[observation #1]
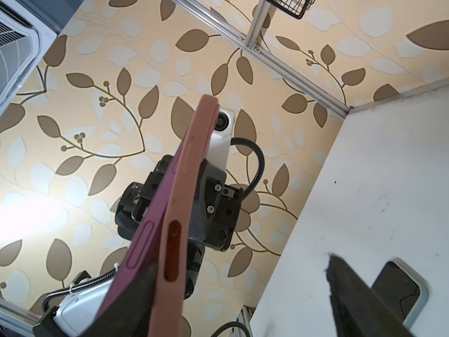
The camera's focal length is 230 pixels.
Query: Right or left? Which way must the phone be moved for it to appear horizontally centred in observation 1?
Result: left
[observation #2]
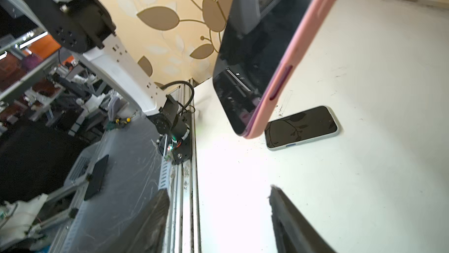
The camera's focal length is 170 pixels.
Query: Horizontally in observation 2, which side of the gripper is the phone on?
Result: right
